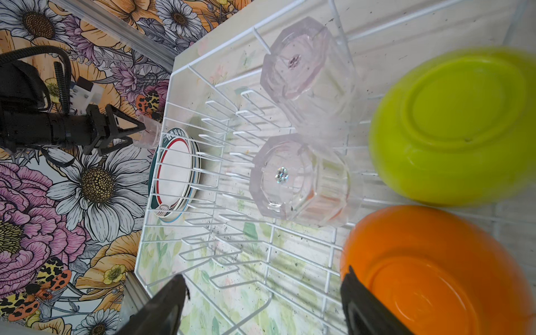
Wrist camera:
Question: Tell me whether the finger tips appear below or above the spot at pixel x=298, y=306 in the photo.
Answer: above

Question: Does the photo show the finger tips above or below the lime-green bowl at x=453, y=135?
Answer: below

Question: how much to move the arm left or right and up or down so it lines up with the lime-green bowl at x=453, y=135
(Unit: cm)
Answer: right: 11.4; up: 5.9

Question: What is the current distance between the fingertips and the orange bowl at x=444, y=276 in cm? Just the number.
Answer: 10.4

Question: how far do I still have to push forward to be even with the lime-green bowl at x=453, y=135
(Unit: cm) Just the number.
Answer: 4.7

